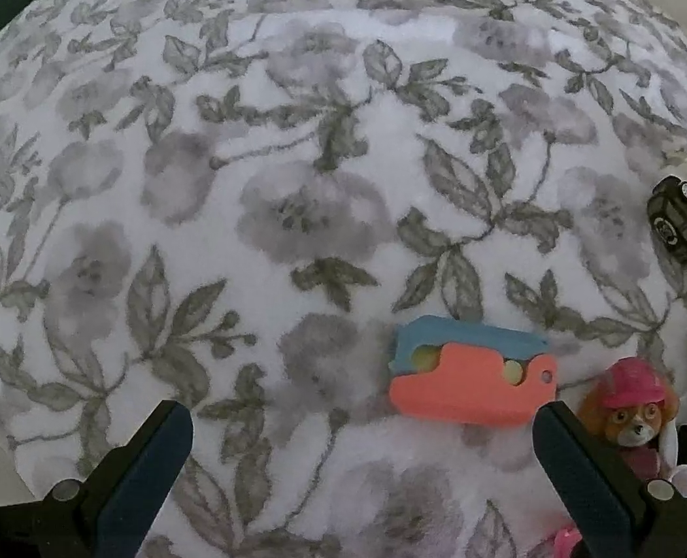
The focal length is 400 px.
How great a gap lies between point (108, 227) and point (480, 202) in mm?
203

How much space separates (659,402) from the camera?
0.130m

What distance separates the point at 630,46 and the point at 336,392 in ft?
1.222

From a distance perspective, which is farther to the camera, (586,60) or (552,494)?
(586,60)

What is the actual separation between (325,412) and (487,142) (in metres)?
0.168

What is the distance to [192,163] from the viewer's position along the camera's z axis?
0.209 meters

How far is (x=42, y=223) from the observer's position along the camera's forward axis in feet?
0.663

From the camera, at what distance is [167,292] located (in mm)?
185

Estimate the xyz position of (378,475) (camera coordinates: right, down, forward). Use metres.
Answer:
(0.014, 0.083, 0.155)

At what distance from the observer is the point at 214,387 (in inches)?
6.68

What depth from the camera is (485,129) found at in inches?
8.33

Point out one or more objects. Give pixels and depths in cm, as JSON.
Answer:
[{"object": "flowered blanket", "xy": [298, 135], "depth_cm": 21.2}]

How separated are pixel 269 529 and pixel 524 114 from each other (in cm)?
26.5

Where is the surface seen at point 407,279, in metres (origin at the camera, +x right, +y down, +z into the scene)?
(0.029, 0.000, 0.183)

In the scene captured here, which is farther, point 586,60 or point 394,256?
point 586,60

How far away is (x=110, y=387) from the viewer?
17.0 cm

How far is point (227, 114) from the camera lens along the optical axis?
219mm

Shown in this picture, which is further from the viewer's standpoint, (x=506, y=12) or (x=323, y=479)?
(x=506, y=12)
